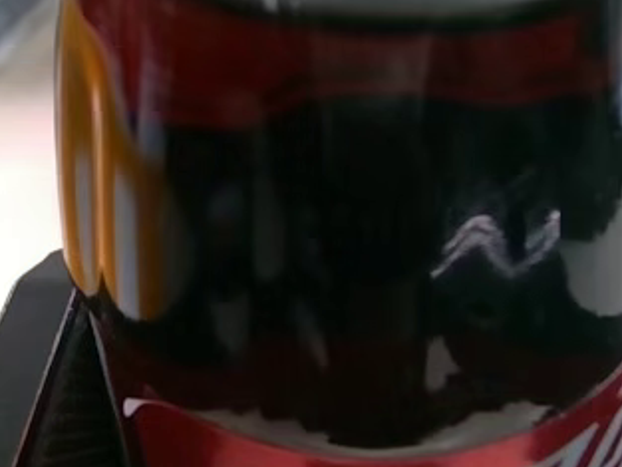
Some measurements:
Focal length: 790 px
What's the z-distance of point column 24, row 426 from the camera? I'd estimate 5.9 centimeters.
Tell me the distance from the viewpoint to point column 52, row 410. That's 6.1 centimeters.
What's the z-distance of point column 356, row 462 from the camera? The camera is 5.6 centimeters from point column 356, row 462.
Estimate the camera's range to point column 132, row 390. 6.2 centimeters, roughly.
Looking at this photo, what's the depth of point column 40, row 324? It's about 6.7 centimeters away.
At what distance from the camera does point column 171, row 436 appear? Maybe 6.1 centimeters.
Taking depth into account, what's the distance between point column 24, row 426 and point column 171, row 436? About 1.1 centimeters.
